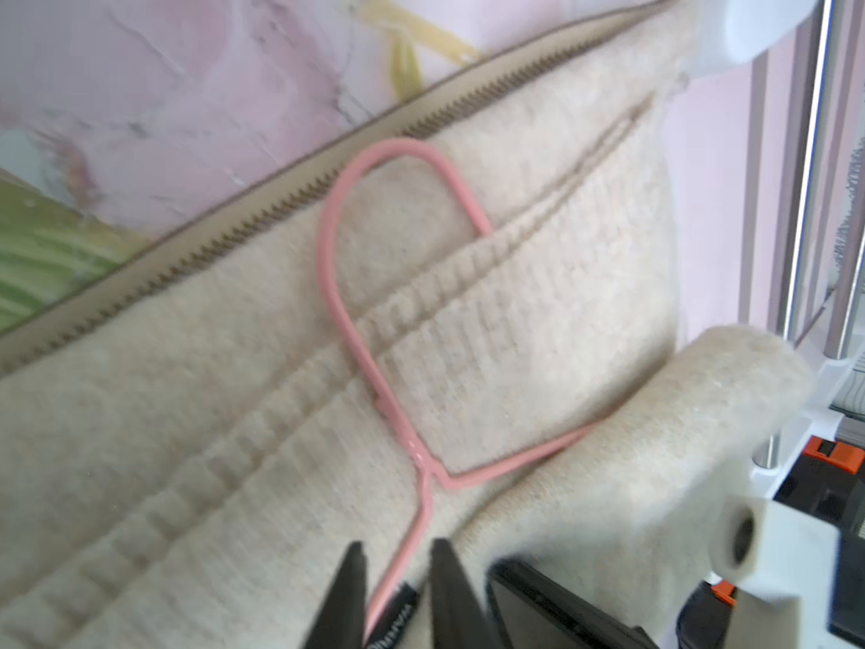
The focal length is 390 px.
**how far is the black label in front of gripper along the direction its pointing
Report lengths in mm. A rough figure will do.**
It's 22 millimetres.

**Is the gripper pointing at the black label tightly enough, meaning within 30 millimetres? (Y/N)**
N

